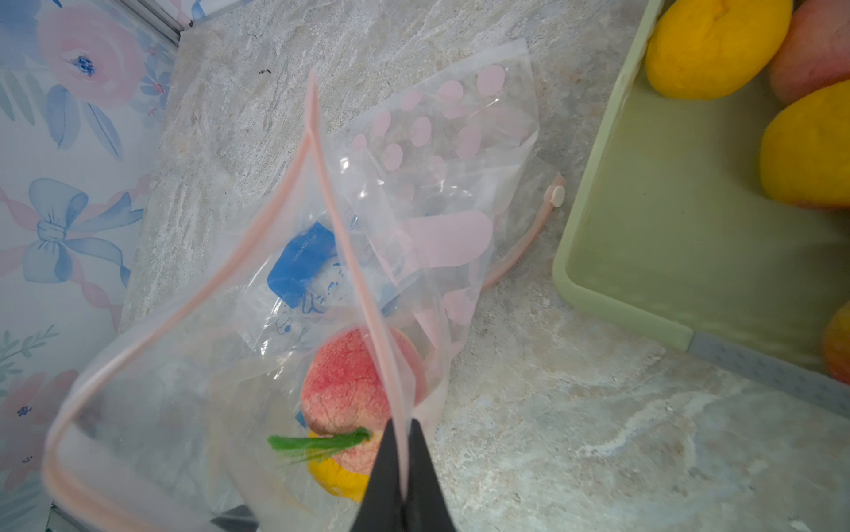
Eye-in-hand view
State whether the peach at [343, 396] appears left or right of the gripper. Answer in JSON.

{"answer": "left"}

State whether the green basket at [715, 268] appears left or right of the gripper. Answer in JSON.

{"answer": "right"}

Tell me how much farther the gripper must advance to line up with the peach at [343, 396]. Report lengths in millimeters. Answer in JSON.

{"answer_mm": 39}

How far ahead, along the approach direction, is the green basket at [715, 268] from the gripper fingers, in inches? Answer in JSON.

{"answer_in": 4.8}

